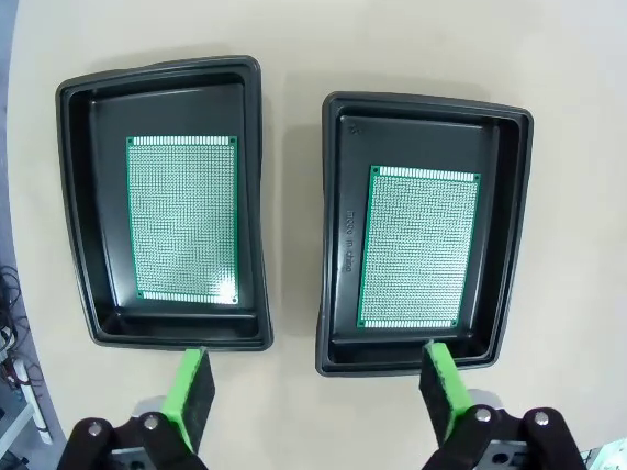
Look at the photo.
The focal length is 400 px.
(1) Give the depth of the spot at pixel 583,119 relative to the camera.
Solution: That's 9.9 in.
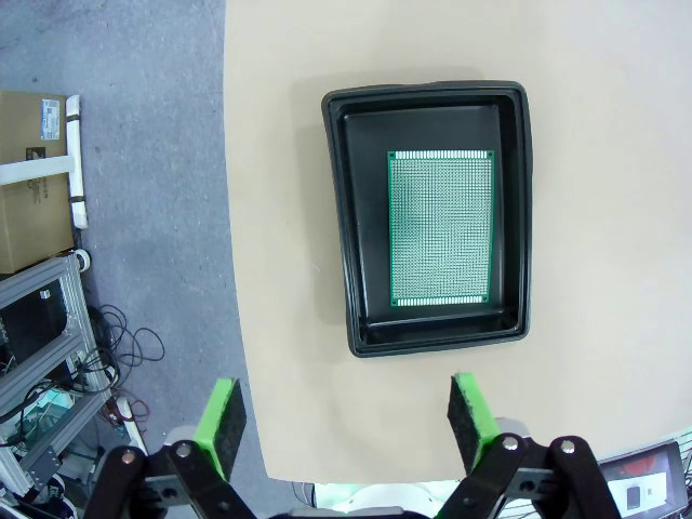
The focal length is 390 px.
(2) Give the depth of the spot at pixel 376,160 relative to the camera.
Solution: That's 10.7 in.
